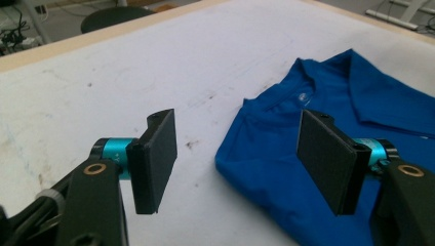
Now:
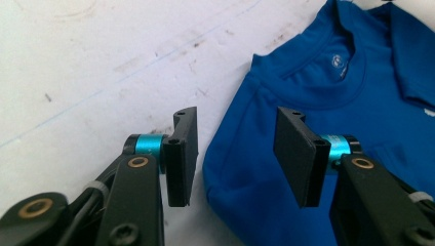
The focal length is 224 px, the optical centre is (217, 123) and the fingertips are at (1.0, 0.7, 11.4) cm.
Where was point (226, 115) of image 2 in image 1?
[227, 132]
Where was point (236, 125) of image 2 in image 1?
[233, 137]
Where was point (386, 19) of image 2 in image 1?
[342, 66]
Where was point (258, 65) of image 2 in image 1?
[245, 104]
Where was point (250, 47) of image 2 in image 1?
[244, 95]
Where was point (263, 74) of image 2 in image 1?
[249, 108]
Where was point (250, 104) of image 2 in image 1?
[242, 125]
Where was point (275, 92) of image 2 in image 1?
[257, 118]
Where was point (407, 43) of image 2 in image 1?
[359, 80]
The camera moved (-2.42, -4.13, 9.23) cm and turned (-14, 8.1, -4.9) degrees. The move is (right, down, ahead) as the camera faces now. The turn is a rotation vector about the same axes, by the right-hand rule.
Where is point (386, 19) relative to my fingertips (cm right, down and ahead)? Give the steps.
Same point in image 1: (342, 66)
Lens distortion: small
Corrected for the turn = (342, 66) rotated by (14, -8.1, 4.9) degrees = (319, 19)
Shift in x = 319 − 386 = -67 px
Pixels from centre = 319 − 217 = 102 px
Depth = (focal length × move right − pixels from centre × move ahead) ÷ shift = (224 × (-2.42) − 102 × 9.23) ÷ (-67) = (-542.08 − 941.46) ÷ (-67) = -1483.54 ÷ (-67) = 22.1 cm
Right of the camera ≈ 16.9 cm
Down from the camera ≈ -10.3 cm
From the fingertips = (right, down, depth) − fingertips = (16.9, -10.3, 22.1) − (1.0, 0.7, 11.4) = (15.9, -11.0, 10.7) cm
Is that point where the fingertips would close? no
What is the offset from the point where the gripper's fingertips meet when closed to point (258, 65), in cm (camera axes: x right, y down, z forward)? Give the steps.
Same point in image 1: (245, 104)
Lens distortion: small
Corrected for the turn = (245, 104) rotated by (14, -8.1, 4.9) degrees = (218, 48)
Shift in x = 218 − 258 = -40 px
Pixels from centre = 218 − 217 = 1 px
Depth = (focal length × move right − pixels from centre × move ahead) ÷ shift = (224 × (-2.42) − 1 × 9.23) ÷ (-40) = (-542.08 − 9.23) ÷ (-40) = -551.31 ÷ (-40) = 13.8 cm
Right of the camera = (x − centre x) × depth ÷ focal length = (258 − 217) × 13.8 ÷ 224 = 2.5 cm
Down from the camera = (y − centre y) × depth ÷ focal length = (65 − 123) × 13.8 ÷ 224 = -3.6 cm
From the fingertips = (right, down, depth) − fingertips = (2.5, -3.6, 13.8) − (1.0, 0.7, 11.4) = (1.5, -4.3, 2.4) cm
Is that point where the fingertips would close? no
